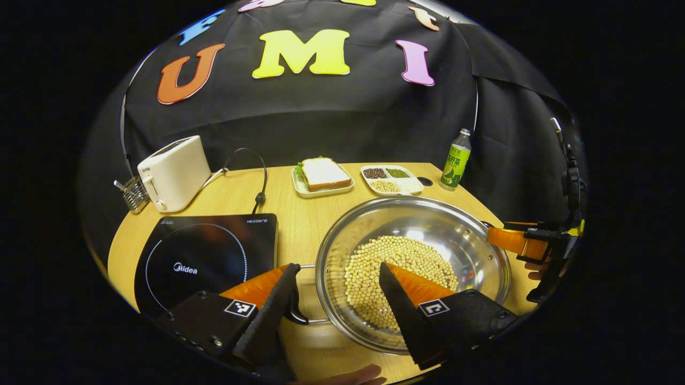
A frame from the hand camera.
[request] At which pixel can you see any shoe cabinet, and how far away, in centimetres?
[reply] I can't find the shoe cabinet in this picture.
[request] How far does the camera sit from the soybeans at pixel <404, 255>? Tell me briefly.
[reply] It's roughly 22.0 cm from the lens.
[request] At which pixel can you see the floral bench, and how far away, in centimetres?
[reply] This photo doesn't show any floral bench.
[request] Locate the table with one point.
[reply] <299, 214>
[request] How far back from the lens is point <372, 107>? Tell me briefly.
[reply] It's 51.0 cm away.
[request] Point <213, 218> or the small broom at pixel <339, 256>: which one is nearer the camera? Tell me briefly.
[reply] I don't see any small broom in this image.
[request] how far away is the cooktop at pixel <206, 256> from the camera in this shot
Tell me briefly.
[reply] Its depth is about 15.3 cm.
